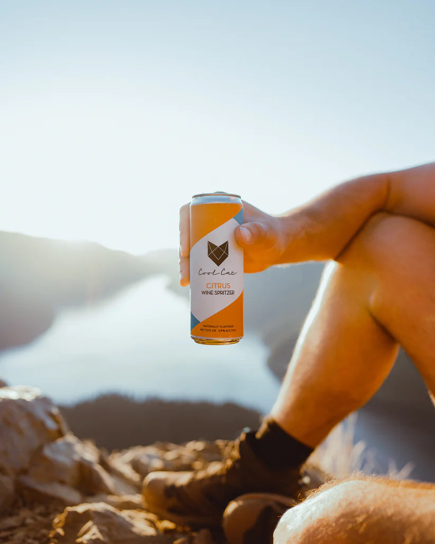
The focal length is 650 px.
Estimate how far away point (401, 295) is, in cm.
75.4
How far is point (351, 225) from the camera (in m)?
0.861
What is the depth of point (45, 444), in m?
1.040
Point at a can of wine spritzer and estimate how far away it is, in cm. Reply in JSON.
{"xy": [216, 268], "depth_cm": 75.6}
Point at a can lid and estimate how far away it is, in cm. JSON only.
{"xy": [216, 193], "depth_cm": 76.7}
